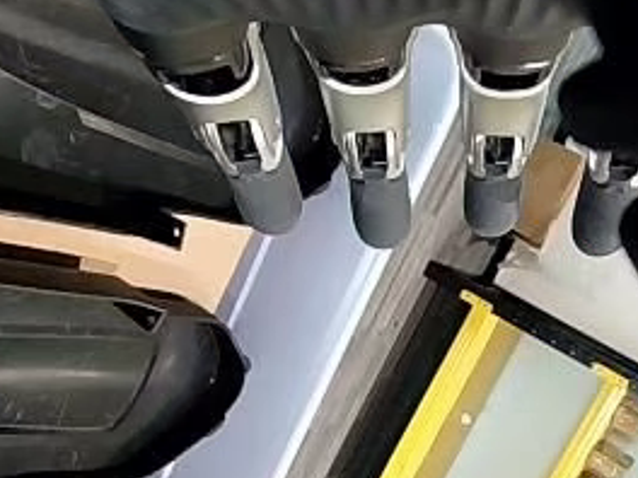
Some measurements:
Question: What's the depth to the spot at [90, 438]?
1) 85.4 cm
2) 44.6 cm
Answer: 2

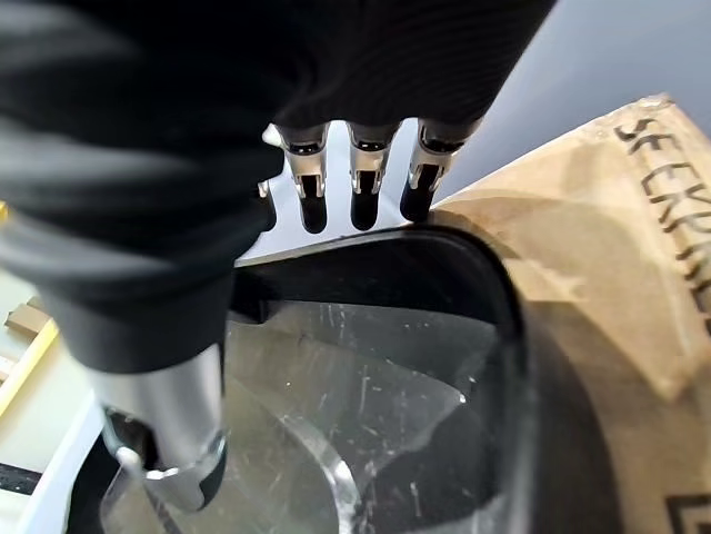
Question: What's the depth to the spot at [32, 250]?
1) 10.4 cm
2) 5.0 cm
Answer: 2

